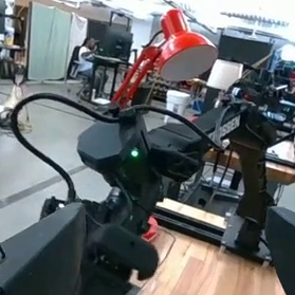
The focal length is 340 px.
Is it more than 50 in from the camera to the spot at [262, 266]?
no

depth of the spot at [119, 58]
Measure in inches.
About 222.7 in.

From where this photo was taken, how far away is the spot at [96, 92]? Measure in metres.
I'd say 5.797 m.

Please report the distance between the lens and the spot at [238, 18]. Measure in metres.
Estimated at 5.246 m.

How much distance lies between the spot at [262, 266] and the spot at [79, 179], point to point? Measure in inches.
106.5 in

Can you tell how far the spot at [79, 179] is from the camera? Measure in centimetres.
It's 334.4 cm away.

